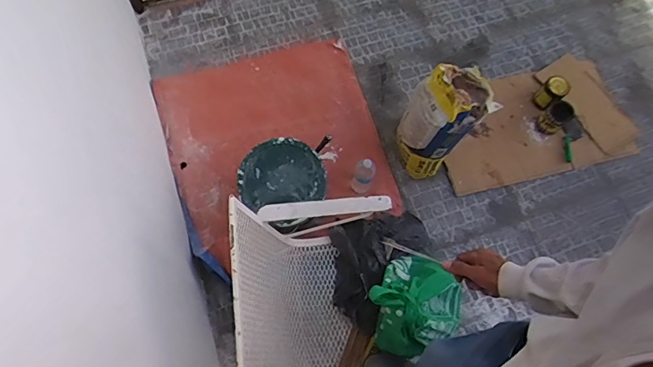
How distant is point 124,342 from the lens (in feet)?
5.129

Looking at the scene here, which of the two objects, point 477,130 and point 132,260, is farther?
point 477,130

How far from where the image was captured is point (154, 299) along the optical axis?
5.339 feet

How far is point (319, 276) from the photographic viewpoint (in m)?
1.435

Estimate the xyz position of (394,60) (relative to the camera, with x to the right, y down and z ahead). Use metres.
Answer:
(0.317, -0.568, 2.079)

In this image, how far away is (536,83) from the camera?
6.637 feet

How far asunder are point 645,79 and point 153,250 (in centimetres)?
228.9

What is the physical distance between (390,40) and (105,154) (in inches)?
52.21

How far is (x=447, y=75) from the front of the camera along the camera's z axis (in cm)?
142.7

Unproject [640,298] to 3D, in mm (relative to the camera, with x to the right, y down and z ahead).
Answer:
(204, 74, 292)

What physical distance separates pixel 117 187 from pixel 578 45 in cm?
217.1

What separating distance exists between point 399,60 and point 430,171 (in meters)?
0.571

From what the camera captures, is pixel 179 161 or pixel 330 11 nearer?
pixel 179 161

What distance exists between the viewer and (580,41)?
2.193 m

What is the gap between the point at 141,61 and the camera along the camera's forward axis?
6.280 feet

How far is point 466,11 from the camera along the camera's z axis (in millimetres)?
2238

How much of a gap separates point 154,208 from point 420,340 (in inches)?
41.76

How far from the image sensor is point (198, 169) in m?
1.832

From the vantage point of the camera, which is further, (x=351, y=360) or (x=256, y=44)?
(x=256, y=44)

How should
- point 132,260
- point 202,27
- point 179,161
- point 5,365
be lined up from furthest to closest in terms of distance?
point 202,27
point 179,161
point 132,260
point 5,365

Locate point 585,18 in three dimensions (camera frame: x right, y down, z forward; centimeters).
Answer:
(127.2, -80.8, 220.3)

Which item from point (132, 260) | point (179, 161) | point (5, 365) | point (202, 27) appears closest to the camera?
point (5, 365)

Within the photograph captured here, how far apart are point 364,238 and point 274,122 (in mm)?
729
